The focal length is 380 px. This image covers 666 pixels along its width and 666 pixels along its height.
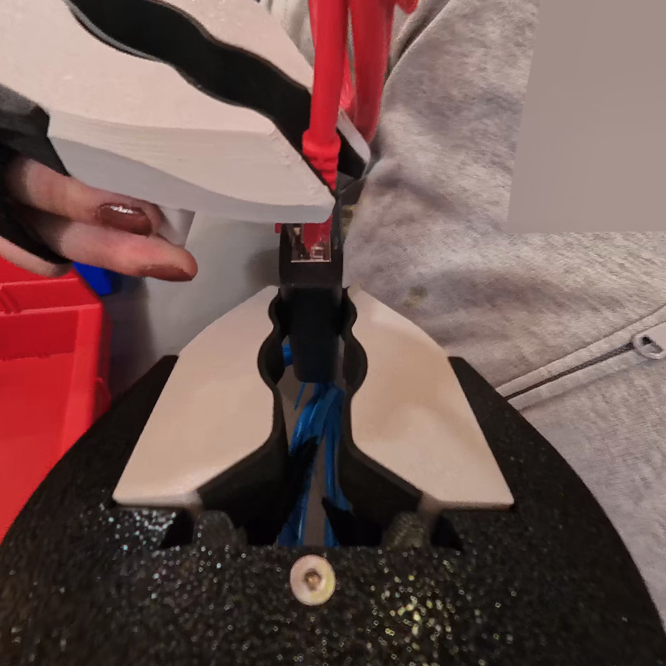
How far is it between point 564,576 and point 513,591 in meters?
0.011

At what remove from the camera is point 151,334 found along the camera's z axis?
0.318 m

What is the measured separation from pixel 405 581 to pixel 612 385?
0.144m

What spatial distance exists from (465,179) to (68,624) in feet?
0.707

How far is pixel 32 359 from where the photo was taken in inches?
11.09

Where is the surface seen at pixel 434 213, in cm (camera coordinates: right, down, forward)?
(5.4, -6.6, 20.8)

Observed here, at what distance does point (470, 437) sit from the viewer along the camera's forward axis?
3.02 inches

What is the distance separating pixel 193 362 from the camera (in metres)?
0.090

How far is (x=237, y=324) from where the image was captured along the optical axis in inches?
4.05

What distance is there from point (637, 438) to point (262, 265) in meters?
0.323

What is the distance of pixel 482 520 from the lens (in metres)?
0.064

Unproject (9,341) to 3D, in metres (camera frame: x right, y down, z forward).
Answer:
(-0.242, 0.006, 0.266)

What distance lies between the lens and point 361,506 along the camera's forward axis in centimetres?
7.7

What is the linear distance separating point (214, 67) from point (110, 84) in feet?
0.091

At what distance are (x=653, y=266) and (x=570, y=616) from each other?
148 millimetres

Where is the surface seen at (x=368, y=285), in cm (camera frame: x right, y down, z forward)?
(2.0, -3.0, 23.1)

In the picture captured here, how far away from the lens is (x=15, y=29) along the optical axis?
0.216 ft

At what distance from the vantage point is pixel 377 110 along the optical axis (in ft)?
0.287
